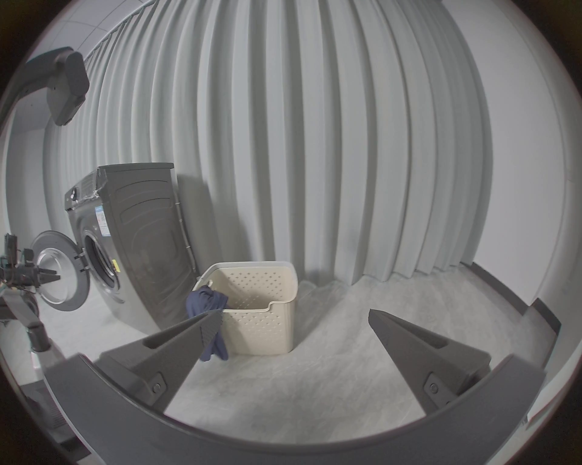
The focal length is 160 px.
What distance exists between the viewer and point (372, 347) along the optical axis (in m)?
0.57

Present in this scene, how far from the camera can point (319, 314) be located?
2.612 ft

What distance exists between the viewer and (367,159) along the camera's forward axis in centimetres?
70.9

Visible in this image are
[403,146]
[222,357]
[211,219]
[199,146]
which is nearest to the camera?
[222,357]

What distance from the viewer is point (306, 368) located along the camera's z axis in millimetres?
518

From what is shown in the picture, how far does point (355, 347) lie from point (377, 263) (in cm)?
57.6

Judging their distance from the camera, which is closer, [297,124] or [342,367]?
[342,367]

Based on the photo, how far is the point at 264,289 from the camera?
0.73 metres

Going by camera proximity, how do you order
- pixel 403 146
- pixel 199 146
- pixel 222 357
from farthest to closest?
1. pixel 199 146
2. pixel 403 146
3. pixel 222 357

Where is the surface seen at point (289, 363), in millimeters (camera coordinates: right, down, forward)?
(-11, 554, 544)

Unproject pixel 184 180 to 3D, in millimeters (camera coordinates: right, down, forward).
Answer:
(-616, -297, 774)

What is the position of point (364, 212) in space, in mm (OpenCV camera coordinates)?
(400, -112, 816)

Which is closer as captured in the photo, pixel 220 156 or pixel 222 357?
pixel 222 357

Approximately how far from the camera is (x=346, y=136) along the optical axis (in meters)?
0.73

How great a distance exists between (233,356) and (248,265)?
0.43m

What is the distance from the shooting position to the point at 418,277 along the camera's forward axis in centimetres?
99.0

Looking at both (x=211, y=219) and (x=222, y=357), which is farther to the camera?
(x=211, y=219)

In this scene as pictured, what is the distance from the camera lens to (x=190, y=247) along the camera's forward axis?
0.86 m

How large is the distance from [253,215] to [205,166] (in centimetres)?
38.9

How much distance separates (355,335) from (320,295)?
33.4 centimetres

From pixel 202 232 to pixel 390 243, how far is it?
117.8 cm

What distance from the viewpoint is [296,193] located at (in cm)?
81.4

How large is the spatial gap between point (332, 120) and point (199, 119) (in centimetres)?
73.7
